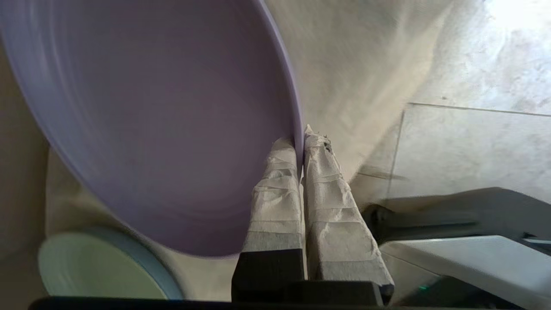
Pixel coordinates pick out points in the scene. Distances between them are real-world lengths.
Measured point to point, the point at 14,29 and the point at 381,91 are 23 centimetres apart.
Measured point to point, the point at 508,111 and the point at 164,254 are 62 centimetres apart.
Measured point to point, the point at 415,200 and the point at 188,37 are 65 centimetres apart.
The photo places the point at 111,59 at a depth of 18 centimetres.
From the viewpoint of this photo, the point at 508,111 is 51 centimetres away.
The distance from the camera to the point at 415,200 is 65 centimetres.
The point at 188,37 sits 15 centimetres from the camera.
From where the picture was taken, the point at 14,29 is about 16 centimetres away.
